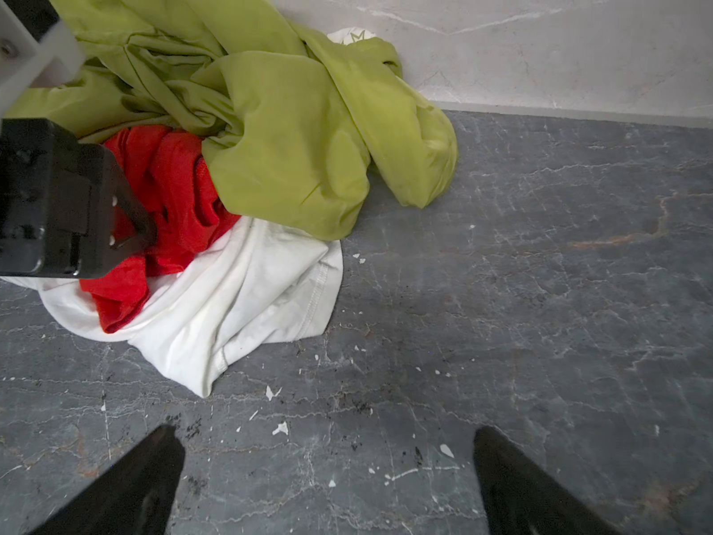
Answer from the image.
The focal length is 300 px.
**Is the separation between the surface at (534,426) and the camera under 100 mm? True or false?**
False

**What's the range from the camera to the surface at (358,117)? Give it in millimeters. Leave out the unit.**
240

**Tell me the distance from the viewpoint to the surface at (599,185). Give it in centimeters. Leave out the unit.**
31.2

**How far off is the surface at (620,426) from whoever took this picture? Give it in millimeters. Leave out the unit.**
214

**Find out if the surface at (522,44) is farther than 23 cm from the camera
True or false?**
True

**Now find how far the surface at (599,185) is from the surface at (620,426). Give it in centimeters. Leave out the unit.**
20.5

